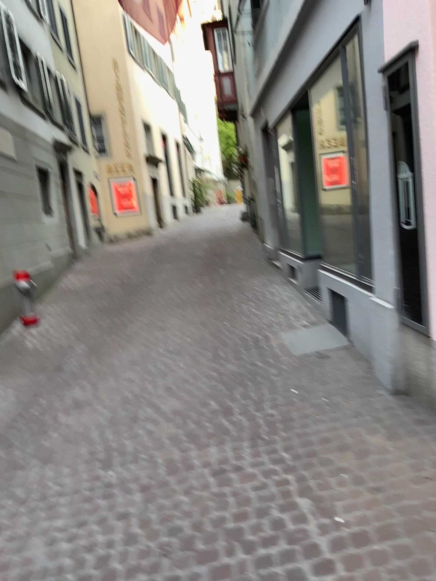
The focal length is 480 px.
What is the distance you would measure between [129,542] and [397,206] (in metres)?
2.33

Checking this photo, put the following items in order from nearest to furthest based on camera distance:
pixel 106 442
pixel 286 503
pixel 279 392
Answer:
pixel 286 503
pixel 106 442
pixel 279 392

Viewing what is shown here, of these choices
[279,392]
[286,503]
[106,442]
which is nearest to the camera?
[286,503]

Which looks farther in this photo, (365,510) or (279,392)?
(279,392)

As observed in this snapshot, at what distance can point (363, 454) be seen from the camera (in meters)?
2.60

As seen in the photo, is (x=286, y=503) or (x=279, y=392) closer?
(x=286, y=503)

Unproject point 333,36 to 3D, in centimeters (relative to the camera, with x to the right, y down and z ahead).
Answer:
(89, -196, 375)

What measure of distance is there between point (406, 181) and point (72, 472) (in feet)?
8.77

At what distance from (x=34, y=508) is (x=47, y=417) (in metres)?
1.22

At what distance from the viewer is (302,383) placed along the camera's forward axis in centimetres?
362

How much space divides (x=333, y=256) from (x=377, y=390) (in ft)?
6.35

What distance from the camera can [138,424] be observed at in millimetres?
3484

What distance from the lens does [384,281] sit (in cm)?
312

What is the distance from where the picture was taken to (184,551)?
2.17 m

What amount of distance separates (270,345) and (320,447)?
6.12 feet

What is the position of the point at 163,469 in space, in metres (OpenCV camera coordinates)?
(-0.33, 1.07, 2.85)

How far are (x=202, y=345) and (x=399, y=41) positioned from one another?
3207mm

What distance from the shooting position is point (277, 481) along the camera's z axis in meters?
2.52

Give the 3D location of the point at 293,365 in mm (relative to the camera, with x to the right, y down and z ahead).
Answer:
(613, 634, 3996)

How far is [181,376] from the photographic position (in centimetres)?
419

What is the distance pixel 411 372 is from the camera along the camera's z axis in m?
3.02

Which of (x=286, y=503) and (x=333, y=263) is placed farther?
(x=333, y=263)

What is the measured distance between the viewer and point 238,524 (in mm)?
2262
